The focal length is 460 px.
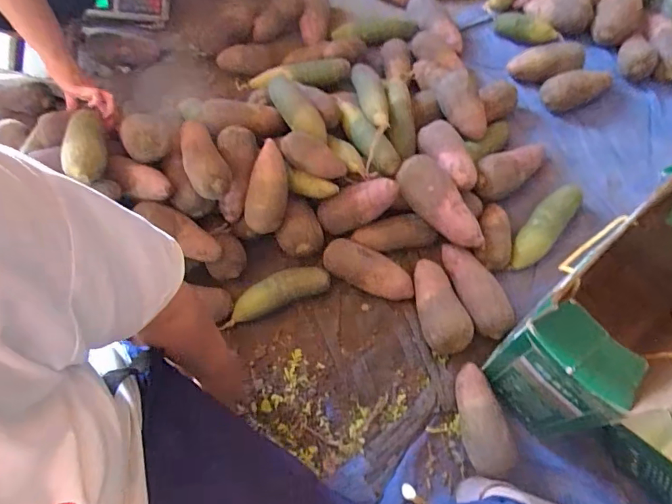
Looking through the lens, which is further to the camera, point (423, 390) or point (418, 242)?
point (418, 242)

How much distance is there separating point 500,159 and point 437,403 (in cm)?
46.1

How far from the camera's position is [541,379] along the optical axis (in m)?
0.57

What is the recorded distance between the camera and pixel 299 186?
2.642ft

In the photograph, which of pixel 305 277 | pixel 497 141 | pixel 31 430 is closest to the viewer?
pixel 31 430

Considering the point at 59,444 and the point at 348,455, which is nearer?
the point at 59,444

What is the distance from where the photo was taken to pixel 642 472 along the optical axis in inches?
24.22

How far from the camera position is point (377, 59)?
1.03m

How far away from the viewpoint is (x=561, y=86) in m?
0.95

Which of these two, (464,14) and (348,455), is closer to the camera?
(348,455)

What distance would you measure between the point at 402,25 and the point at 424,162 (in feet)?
1.49

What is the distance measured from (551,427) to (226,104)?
73.1 centimetres

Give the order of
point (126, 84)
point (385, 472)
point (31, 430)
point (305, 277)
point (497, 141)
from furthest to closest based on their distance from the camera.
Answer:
point (126, 84) > point (497, 141) > point (305, 277) > point (385, 472) > point (31, 430)

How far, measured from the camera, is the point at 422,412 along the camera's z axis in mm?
729

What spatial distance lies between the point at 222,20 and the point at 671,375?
103.9 centimetres

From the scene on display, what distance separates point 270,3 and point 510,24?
55.2 cm

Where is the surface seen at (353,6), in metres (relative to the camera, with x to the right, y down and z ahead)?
(0.044, -0.629, 1.180)

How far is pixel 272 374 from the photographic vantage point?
77.2 centimetres

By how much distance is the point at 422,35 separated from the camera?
1.02m

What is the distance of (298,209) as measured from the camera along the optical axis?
81.6cm

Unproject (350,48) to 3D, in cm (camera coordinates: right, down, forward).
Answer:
(3.1, -43.9, 99.1)

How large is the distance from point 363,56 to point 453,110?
0.25 m

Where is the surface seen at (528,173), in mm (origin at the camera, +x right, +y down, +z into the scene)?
(365, -149, 871)
